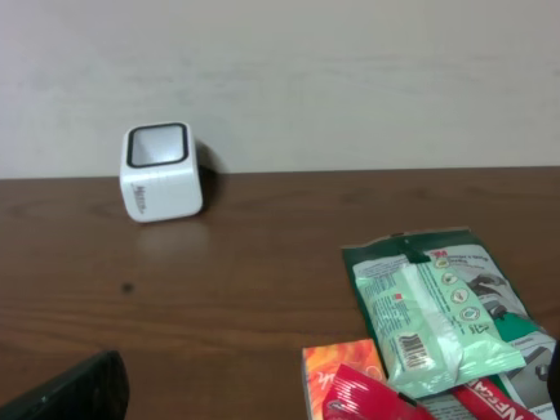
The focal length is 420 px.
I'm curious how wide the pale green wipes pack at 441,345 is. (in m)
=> 0.076
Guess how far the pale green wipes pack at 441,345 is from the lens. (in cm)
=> 26.0
